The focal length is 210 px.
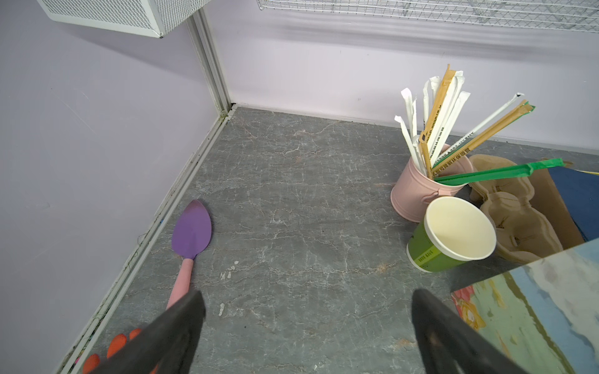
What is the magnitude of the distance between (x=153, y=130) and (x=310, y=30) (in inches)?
15.83

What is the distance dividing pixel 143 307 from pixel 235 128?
1.347 feet

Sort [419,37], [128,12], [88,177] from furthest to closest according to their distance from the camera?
[419,37] → [88,177] → [128,12]

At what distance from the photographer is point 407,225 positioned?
41.1 centimetres

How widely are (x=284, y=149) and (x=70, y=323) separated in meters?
0.483

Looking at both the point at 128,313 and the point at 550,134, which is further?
the point at 550,134

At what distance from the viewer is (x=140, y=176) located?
43.1 cm

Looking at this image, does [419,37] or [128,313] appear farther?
[419,37]

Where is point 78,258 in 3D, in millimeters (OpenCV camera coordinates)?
(-368, 113, 343)

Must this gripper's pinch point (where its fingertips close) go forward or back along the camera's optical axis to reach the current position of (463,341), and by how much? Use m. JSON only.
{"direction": "back", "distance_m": 0.028}

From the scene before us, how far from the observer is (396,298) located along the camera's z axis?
1.114 feet

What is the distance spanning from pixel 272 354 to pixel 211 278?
5.81 inches

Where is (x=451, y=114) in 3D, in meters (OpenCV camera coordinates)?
(0.237, -0.105, 0.336)

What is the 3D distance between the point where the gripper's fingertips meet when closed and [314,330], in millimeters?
273

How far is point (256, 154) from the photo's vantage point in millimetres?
520

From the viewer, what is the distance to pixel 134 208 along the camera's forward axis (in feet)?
1.401

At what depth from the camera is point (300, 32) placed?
0.486 meters

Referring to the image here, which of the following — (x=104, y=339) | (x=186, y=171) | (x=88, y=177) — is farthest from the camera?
(x=186, y=171)

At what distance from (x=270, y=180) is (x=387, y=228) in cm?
25.9

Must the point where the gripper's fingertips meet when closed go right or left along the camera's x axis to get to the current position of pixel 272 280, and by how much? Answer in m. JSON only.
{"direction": "left", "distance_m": 0.052}

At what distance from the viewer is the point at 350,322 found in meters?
0.322

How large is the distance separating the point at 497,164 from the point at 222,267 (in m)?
0.573

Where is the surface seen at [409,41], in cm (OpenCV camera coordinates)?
(23.2, -29.1, 45.8)

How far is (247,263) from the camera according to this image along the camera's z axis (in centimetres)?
37.2

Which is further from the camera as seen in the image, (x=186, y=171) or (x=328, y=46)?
(x=186, y=171)

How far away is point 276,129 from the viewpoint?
1.871ft

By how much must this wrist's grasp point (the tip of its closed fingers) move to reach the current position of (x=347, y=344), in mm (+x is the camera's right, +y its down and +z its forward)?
(65, 169, 213)
